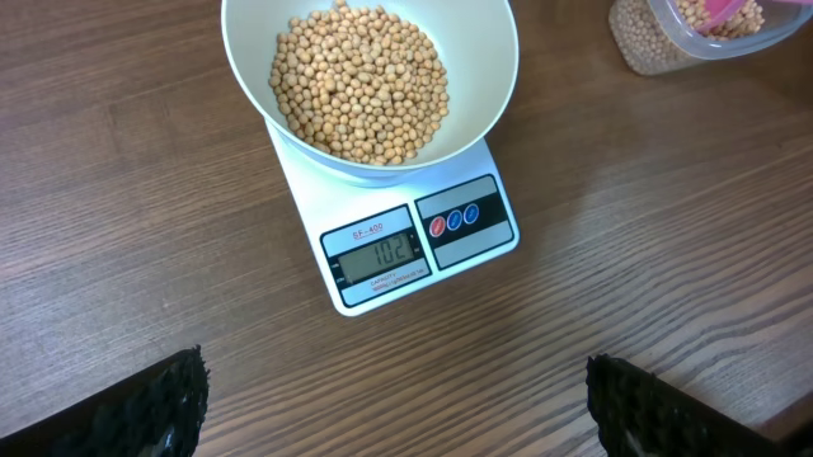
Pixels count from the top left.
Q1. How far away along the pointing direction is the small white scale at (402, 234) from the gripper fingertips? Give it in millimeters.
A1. 196mm in the pointing direction.

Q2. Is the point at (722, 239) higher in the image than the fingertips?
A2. Yes.

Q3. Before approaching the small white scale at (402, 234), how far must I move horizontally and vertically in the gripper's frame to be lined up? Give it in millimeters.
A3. You'd move 4mm to the left and 63mm down.

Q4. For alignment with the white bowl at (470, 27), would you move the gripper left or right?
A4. Right.

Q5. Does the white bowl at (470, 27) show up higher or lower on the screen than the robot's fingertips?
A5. In the image, the white bowl at (470, 27) appears higher than the robot's fingertips.

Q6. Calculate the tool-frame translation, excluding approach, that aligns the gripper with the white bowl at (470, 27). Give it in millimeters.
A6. It's 42mm to the right and 73mm up.

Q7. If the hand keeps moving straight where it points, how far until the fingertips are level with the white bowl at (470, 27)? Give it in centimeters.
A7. 23.8cm ahead.

